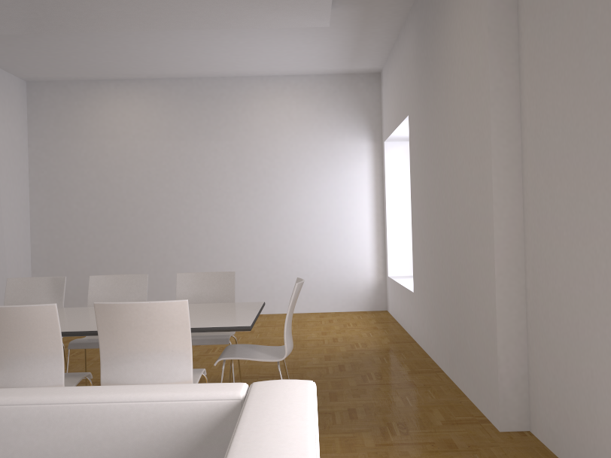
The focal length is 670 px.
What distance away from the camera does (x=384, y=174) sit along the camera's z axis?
9594mm

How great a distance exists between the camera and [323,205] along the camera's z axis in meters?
9.80

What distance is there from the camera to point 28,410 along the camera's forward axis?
1738 mm

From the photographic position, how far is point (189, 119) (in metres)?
9.80

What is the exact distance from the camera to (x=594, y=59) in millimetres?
2966

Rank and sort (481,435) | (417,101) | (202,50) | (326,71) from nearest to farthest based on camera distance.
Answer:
(481,435) < (417,101) < (202,50) < (326,71)

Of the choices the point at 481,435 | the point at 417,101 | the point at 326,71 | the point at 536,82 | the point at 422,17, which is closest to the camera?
the point at 536,82

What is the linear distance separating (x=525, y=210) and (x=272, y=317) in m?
5.87

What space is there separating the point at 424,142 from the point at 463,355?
88.5 inches

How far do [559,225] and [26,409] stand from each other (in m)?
2.70

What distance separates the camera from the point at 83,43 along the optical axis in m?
7.87

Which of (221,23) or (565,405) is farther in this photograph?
(221,23)

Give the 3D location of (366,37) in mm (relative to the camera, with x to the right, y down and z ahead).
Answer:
(729, -2279, 7887)

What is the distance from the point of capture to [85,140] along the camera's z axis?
9.80 meters

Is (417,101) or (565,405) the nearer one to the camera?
(565,405)

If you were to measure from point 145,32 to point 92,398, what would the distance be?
6.45 metres

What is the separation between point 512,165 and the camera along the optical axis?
13.2 feet

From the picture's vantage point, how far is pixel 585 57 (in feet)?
10.0

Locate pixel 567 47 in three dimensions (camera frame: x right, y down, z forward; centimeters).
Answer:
(129, -90, 326)

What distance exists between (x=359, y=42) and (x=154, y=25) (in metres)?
2.62

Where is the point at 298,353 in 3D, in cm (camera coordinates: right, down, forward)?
(-7, 125, 670)

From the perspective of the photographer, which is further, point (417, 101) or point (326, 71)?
point (326, 71)

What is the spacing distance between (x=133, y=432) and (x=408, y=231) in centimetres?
808
